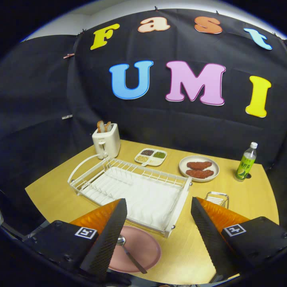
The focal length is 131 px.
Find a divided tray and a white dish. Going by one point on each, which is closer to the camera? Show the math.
Divided tray: at (150, 156), depth ≈ 69.4 cm
White dish: at (185, 172), depth ≈ 58.4 cm
Comparison: 58.4 < 69.4
Answer: white dish
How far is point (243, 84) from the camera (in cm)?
55.1
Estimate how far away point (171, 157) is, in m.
0.71
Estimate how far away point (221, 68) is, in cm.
54.3
